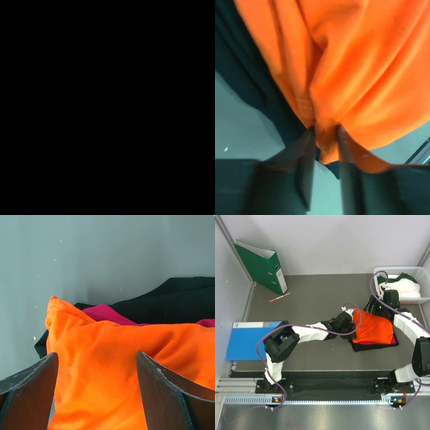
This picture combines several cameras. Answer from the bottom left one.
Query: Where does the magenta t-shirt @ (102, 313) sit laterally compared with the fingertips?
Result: 0.4cm to the right
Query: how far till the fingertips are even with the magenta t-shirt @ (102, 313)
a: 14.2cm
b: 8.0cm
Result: b
